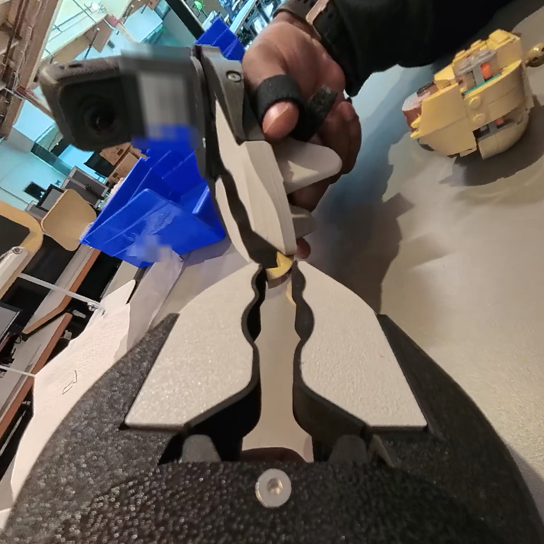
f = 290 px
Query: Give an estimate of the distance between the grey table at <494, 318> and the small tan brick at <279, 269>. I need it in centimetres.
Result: Estimated: 9.9 cm.
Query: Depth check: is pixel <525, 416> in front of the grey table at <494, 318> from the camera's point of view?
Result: Yes
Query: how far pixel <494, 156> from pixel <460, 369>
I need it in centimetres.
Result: That's roughly 13.0 cm.
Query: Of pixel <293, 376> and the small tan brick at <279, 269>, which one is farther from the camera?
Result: The more distant is pixel <293, 376>.
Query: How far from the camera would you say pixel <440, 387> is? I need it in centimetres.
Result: About 6.8 cm from the camera.
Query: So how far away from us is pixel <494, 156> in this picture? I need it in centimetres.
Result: Roughly 17.2 cm.
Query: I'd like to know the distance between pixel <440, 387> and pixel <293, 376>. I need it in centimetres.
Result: Roughly 12.2 cm in a straight line.
